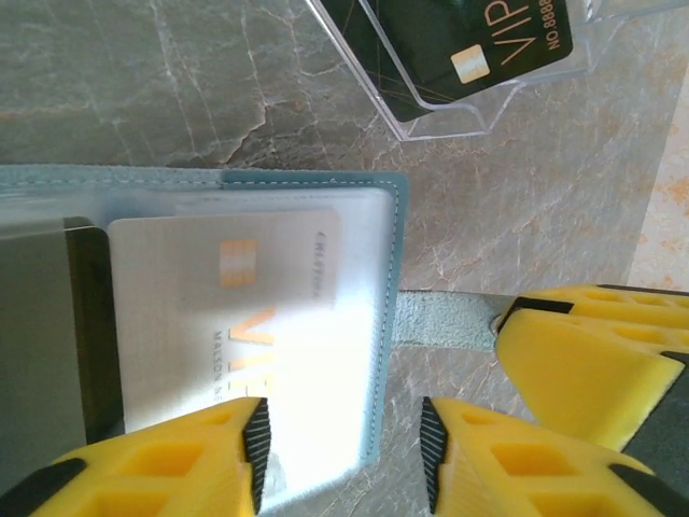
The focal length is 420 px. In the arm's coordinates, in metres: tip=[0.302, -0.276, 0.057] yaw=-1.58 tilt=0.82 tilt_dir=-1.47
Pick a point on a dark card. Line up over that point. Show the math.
Dark card: at (43, 323)
Going straight down, the gripper lands at: (268, 366)
Error right in the picture ≈ -0.043 m
Error up in the picture ≈ 0.030 m
Picture right, in the arm's axes = (cos(yaw), sin(yaw)) = (cos(-1.58), sin(-1.58)) = (-0.009, -1.000)
Picture up, in the arm's axes = (-sin(yaw), cos(yaw)) = (1.000, -0.009)
Move = error right × picture right + error up × picture up = -0.043 × (-0.009, -1.000) + 0.030 × (1.000, -0.009) = (0.030, 0.043) m
Target = tip + move = (0.302, -0.276) + (0.030, 0.043) = (0.332, -0.233) m
Distance to move = √(0.030² + 0.043²) = 0.052 m
Lined up already (within 0.02 m)? 0.052 ≥ 0.02, so no
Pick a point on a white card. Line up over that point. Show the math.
White card: at (215, 313)
Going straight down, the gripper lands at: (268, 366)
Error right in the picture ≈ -0.011 m
Error up in the picture ≈ 0.020 m
Picture right, in the arm's axes = (cos(yaw), sin(yaw)) = (cos(-1.58), sin(-1.58)) = (-0.009, -1.000)
Picture up, in the arm's axes = (-sin(yaw), cos(yaw)) = (1.000, -0.009)
Move = error right × picture right + error up × picture up = -0.011 × (-0.009, -1.000) + 0.020 × (1.000, -0.009) = (0.020, 0.011) m
Target = tip + move = (0.302, -0.276) + (0.020, 0.011) = (0.322, -0.265) m
Distance to move = √(0.020² + 0.011²) = 0.023 m
Lined up already (within 0.02 m)? 0.023 ≥ 0.02, so no
